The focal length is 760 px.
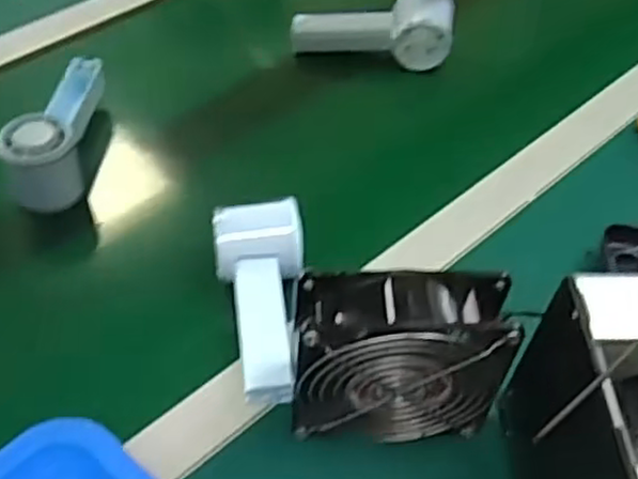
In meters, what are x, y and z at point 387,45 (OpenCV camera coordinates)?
(0.065, -0.184, 0.737)

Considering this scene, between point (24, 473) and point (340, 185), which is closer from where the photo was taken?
point (24, 473)

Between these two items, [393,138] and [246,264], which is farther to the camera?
[393,138]

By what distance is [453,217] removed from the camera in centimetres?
60.7

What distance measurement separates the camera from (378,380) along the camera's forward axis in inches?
16.64

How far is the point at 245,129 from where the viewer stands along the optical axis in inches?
34.89

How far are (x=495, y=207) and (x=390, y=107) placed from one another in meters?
0.272

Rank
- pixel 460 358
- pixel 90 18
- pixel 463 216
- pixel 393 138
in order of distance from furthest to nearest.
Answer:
pixel 393 138 → pixel 90 18 → pixel 463 216 → pixel 460 358

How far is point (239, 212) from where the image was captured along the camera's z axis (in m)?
0.527

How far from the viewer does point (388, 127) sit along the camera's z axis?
0.868 metres

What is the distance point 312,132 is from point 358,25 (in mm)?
172

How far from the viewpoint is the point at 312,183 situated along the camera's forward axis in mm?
915

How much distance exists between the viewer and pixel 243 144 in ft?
2.927

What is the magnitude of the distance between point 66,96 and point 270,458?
35.6 cm

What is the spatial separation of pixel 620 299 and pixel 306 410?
0.590 ft

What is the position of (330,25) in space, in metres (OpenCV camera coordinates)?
(0.011, -0.207, 0.748)

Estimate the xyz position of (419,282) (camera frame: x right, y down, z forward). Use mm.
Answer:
(53, 23, 405)

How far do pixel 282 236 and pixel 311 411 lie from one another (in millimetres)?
136

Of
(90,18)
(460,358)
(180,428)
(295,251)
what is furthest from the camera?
(90,18)

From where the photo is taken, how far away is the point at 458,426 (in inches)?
17.92

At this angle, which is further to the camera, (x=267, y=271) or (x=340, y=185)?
(x=340, y=185)

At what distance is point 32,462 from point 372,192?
1.893 ft

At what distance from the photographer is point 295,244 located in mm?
526
